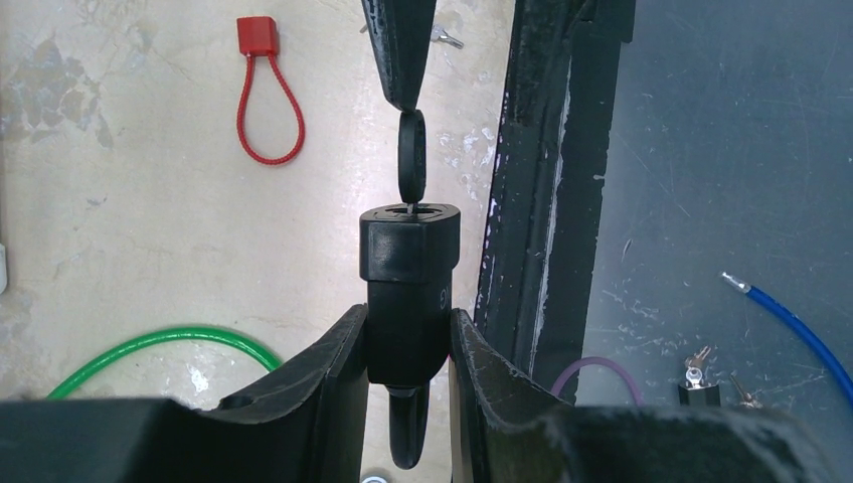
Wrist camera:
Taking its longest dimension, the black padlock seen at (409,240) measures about 5.3 cm.
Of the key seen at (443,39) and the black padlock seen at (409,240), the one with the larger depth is the key.
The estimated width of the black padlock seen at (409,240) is 2.4 cm.
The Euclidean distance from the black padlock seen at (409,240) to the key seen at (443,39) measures 37.8 cm.
